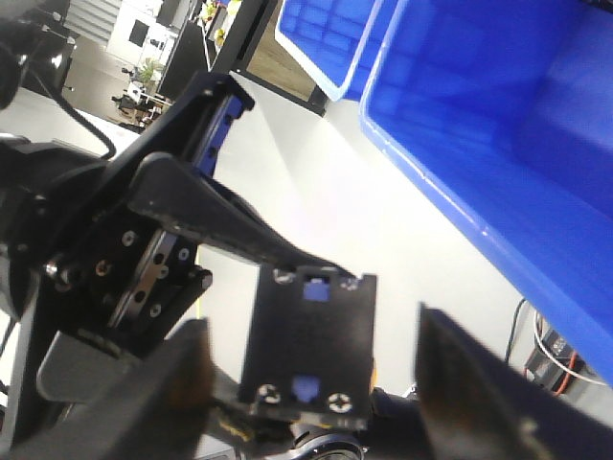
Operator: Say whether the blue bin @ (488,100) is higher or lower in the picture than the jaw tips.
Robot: higher
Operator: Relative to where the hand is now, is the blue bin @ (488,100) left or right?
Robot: right
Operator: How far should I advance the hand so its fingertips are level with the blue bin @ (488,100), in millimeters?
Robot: 349 mm
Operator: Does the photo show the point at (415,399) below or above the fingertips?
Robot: below
